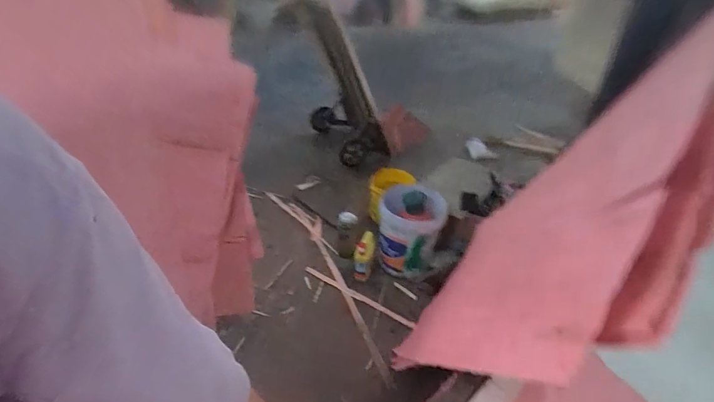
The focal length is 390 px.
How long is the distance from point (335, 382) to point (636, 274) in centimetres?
124.0

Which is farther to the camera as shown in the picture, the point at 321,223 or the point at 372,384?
the point at 321,223

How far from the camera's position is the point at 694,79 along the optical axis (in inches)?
31.20

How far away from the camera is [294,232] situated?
7.095 feet

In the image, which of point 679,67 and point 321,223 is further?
point 321,223

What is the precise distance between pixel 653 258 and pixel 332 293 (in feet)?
4.76

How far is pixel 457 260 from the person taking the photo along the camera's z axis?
1.77 m

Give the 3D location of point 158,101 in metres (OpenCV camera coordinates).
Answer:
(-0.647, -0.325, 1.263)

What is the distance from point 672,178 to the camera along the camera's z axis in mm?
519

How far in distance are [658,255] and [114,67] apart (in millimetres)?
1460

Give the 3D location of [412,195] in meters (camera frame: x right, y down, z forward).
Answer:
(0.258, -0.028, 1.811)

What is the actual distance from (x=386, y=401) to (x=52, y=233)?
141.5 cm

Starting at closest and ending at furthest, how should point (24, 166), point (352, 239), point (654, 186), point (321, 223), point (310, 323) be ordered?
point (24, 166)
point (654, 186)
point (310, 323)
point (352, 239)
point (321, 223)

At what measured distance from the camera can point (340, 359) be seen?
155.0cm

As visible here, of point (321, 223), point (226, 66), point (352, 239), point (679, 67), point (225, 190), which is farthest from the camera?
point (321, 223)

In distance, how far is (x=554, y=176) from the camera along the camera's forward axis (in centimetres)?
118.1

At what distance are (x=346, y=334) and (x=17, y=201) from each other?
157.5 cm

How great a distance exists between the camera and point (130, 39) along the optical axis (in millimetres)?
1207

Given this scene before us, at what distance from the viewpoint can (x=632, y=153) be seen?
3.239 ft

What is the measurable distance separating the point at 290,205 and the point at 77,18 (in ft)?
4.46

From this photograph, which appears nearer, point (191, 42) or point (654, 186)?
point (654, 186)

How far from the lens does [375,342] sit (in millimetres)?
1586

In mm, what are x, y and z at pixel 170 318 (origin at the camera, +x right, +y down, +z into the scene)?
(-125, 78, 259)
